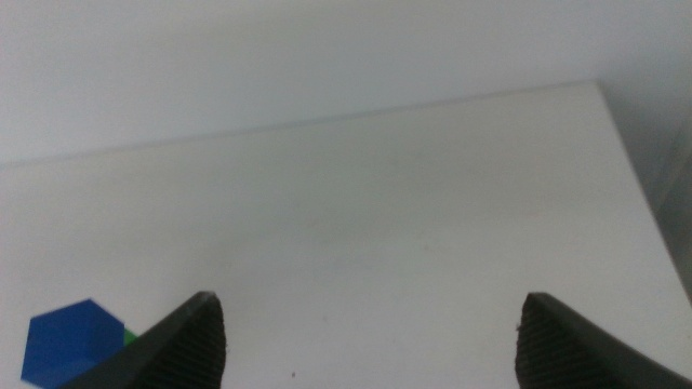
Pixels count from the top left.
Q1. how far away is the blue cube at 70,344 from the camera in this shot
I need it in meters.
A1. 0.379 meters

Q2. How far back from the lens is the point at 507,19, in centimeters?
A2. 56.0 centimeters

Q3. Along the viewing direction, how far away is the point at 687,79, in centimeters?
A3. 61.8 centimeters

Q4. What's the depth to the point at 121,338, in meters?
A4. 0.408 meters

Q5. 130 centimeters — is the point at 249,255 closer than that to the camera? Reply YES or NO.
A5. YES

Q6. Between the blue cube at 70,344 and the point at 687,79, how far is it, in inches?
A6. 29.1 inches

